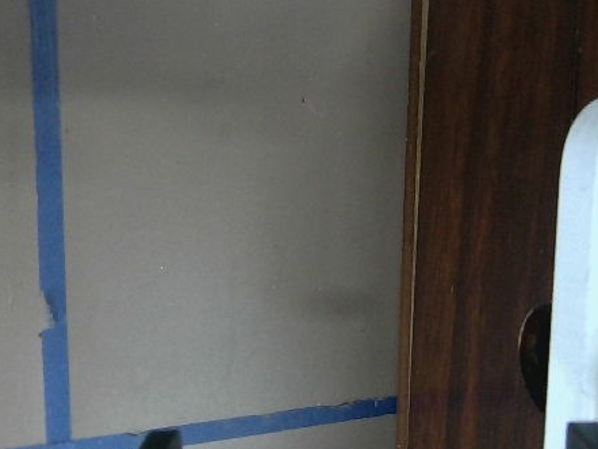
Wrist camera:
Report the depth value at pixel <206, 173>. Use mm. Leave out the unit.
281

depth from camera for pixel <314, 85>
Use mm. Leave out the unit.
291

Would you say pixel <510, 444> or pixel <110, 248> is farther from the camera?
pixel <110, 248>

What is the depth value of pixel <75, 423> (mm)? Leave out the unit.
278

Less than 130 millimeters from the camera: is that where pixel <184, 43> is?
Nope.

